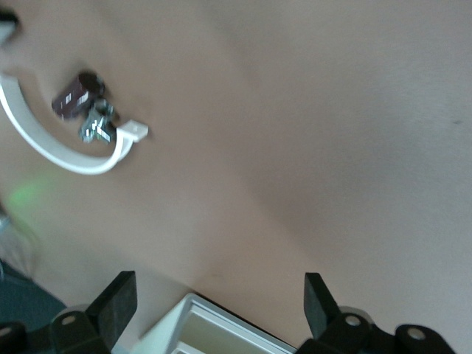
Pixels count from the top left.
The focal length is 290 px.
Along the approach direction, how far must the gripper still advance to reach the brown cylinder in centimetres?
=> Around 14.0 centimetres.
If I'm the end effector, what's the offset to the white curved clamp from my fingertips in centimetres?
=> Left by 10.7 centimetres, up by 10.1 centimetres, forward by 15.9 centimetres.
For a straight-on approach to the brown cylinder, what lateral and vertical repositioning does the gripper need first in centimetres?
=> Left by 14.6 centimetres, up by 14.5 centimetres.
